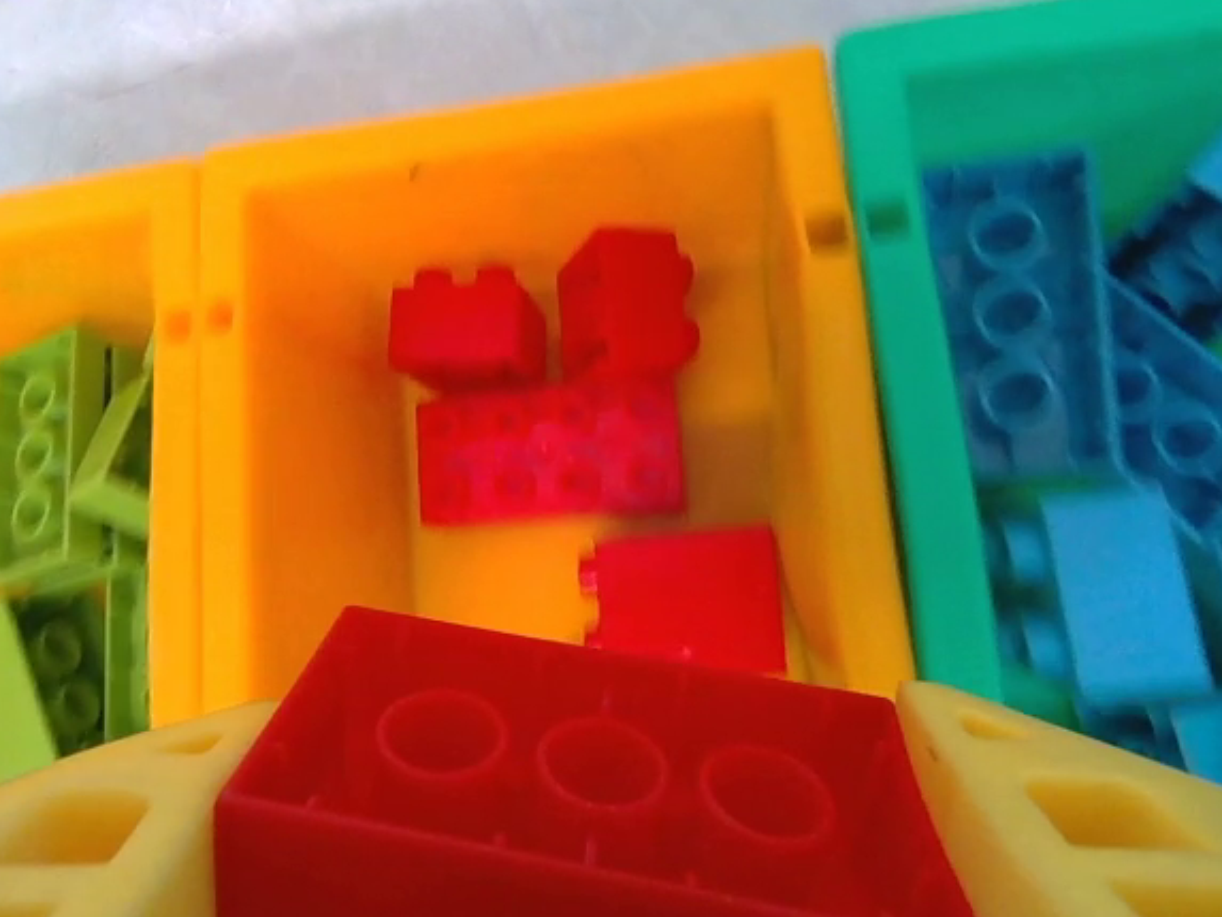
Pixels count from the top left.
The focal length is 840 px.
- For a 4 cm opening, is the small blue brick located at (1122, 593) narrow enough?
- yes
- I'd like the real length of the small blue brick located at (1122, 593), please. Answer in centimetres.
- approx. 3.4 cm
